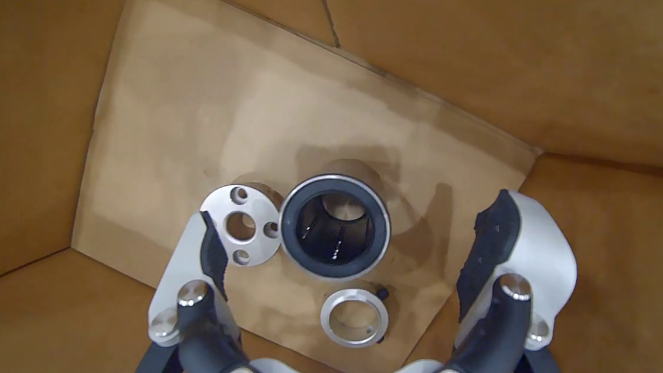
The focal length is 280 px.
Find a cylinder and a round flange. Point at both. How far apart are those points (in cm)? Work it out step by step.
Cylinder: at (342, 214), depth ≈ 18.7 cm
Round flange: at (242, 214), depth ≈ 18.9 cm
Offset across the image ≈ 6.7 cm
Depth offset = 18.9 - 18.7 = 0.2 cm
Distance = √(offset across the image² + depth offset²) = √(6.7² + 0.2²) = 6.7 cm
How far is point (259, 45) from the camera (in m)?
0.169
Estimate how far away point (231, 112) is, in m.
0.179
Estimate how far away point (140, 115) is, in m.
0.182
